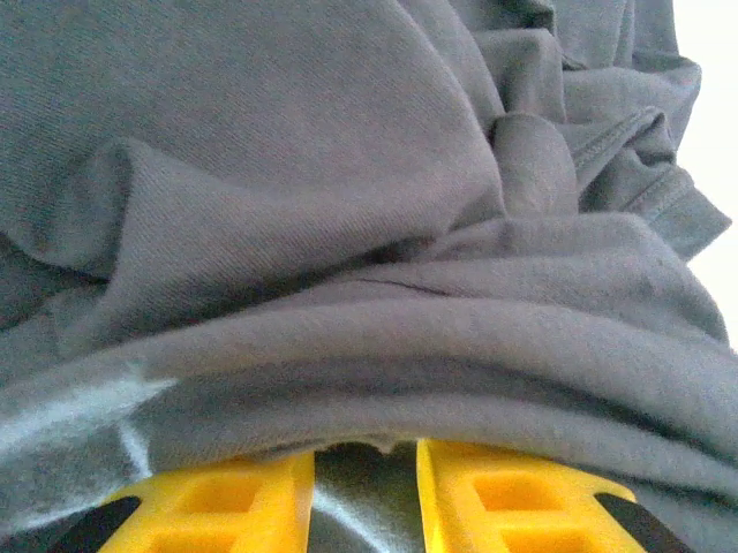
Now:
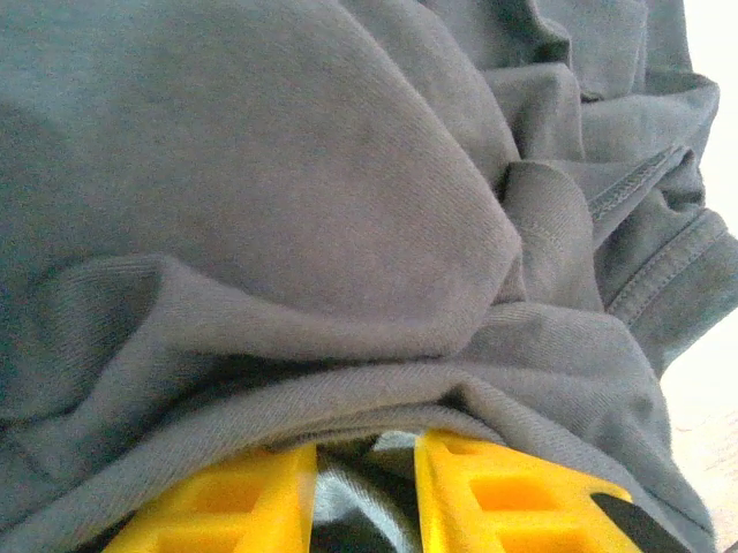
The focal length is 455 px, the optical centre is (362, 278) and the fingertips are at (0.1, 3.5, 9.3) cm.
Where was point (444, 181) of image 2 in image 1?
[427, 90]
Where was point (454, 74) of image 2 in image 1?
[444, 24]
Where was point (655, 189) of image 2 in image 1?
[630, 147]
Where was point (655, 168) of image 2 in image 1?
[629, 124]
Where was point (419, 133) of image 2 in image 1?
[405, 45]
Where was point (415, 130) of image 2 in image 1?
[401, 43]
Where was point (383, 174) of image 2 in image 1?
[370, 81]
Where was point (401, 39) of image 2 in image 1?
out of view
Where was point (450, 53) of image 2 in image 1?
[441, 6]
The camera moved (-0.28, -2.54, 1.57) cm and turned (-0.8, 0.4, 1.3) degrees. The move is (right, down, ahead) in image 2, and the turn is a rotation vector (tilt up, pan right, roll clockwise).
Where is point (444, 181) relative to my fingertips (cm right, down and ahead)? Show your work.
In image 1: (427, 90)
Lens distortion: small
Corrected for the turn = (427, 90) rotated by (0.8, -0.4, -1.3) degrees = (420, 81)
Disparity in y = 81 - 181 = -100 px
Pixels from centre = 81 - 278 = -197 px
Depth = (focal length · move down - pixels from centre · move ahead) / disparity = (455 · (-2.54) - (-197) · 1.57) / (-100) = (-1155.7 - (-309.29)) / (-100) = -846.41 / (-100) = 8.5 cm
Right of the camera = (x - centre x) · depth / focal length = (444 - 362) · 8.5 / 455 = 1.5 cm
Down from the camera = (y - centre y) · depth / focal length = (181 - 278) · 8.5 / 455 = -1.8 cm
From the fingertips = (right, down, depth) - fingertips = (1.5, -1.8, 8.5) - (0.1, 3.5, 9.3) = (1.4, -5.3, -0.8) cm
Is that point where the fingertips would close? no
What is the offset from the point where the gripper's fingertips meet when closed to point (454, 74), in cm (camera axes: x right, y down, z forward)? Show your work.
In image 1: (444, 24)
Lens distortion: small
Corrected for the turn = (444, 24) rotated by (0.8, -0.4, -1.3) degrees = (435, 14)
Disparity in y = 14 - 74 = -60 px
Pixels from centre = 14 - 278 = -264 px
Depth = (focal length · move down - pixels from centre · move ahead) / disparity = (455 · (-2.54) - (-264) · 1.57) / (-60) = (-1155.7 - (-414.48)) / (-60) = -741.22 / (-60) = 12.4 cm
Right of the camera = (x - centre x) · depth / focal length = (454 - 362) · 12.4 / 455 = 2.5 cm
Down from the camera = (y - centre y) · depth / focal length = (74 - 278) · 12.4 / 455 = -5.6 cm
From the fingertips = (right, down, depth) - fingertips = (2.5, -5.6, 12.4) - (0.1, 3.5, 9.3) = (2.4, -9.1, 3.1) cm
Is that point where the fingertips would close? no
